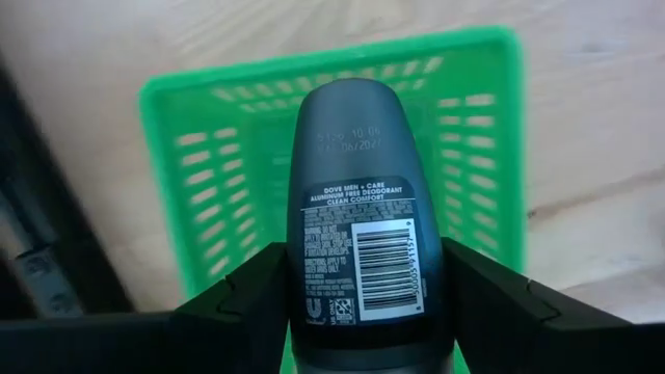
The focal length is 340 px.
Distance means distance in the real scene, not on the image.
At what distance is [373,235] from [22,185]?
0.189m

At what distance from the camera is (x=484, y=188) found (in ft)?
0.407

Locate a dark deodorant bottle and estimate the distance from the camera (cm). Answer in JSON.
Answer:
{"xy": [363, 224], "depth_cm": 8.2}

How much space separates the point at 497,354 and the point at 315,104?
7.5cm

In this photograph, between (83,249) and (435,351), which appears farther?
(83,249)

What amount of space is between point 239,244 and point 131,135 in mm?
82

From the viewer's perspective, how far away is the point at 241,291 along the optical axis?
70 millimetres

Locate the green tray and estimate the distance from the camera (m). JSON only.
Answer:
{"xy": [208, 187], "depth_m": 0.139}

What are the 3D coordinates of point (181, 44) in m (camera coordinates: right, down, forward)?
(-0.073, -0.070, 0.159)

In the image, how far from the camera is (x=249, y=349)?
0.061m

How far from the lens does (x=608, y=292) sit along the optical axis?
0.172 m

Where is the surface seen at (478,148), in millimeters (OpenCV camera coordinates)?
(53, -16, 124)

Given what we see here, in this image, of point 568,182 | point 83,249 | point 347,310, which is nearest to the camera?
point 347,310

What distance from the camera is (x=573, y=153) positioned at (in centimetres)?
15.7

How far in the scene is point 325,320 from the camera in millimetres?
79

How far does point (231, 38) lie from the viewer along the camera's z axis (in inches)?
6.18

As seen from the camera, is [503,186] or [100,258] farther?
[100,258]

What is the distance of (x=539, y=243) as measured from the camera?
169 millimetres

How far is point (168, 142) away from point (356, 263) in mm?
81
